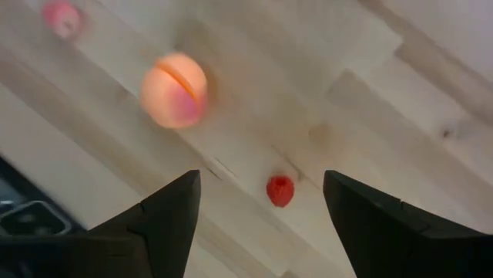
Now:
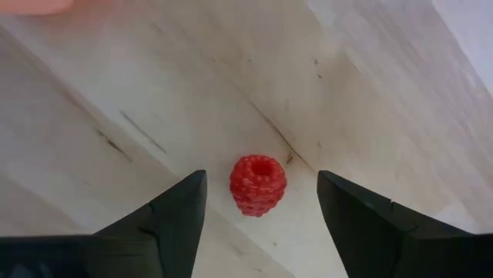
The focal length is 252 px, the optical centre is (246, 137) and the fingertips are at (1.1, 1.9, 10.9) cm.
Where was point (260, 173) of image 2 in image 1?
[279, 184]
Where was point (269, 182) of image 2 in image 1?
[283, 187]
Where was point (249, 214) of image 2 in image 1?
[277, 206]
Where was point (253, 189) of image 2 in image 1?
[276, 193]
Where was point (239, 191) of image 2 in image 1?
[271, 193]
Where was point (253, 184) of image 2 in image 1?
[276, 190]
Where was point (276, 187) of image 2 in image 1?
[287, 189]
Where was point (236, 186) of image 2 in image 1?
[268, 191]
